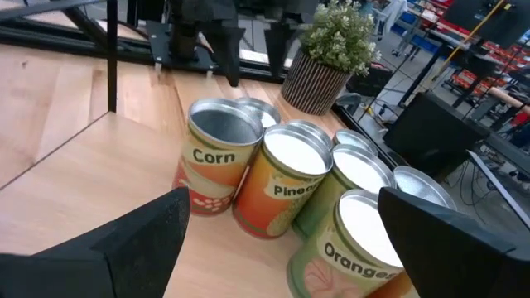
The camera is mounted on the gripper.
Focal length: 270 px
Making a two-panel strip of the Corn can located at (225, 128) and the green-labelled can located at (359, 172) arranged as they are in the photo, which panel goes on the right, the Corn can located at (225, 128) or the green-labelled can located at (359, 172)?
the green-labelled can
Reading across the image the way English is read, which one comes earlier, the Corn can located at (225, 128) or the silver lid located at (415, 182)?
the Corn can
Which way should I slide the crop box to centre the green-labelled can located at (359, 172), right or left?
right
